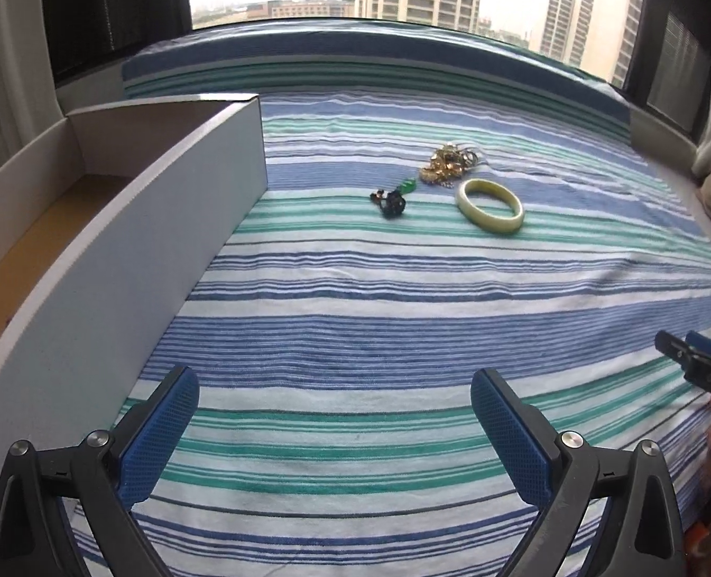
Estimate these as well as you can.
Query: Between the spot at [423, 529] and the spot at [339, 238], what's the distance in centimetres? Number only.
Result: 22.0
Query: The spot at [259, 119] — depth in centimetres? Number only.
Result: 24.7
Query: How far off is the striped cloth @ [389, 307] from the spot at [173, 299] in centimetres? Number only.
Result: 15.1
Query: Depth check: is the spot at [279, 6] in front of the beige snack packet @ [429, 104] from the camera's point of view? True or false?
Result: No beige snack packet in view.
